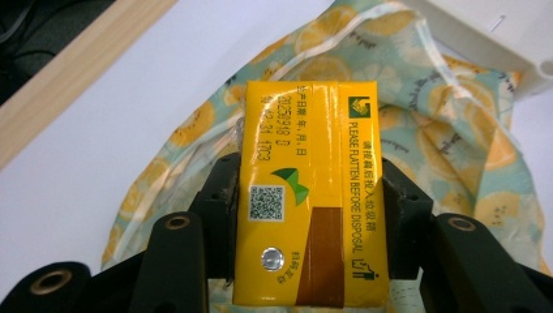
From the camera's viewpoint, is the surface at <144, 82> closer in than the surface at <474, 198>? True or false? False
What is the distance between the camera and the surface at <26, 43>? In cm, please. Roughly 115.8 cm.
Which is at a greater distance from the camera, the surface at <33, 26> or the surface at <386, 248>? That would be the surface at <33, 26>.
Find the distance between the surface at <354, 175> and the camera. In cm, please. 8.4 cm from the camera.
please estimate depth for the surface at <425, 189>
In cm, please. 18.2 cm.
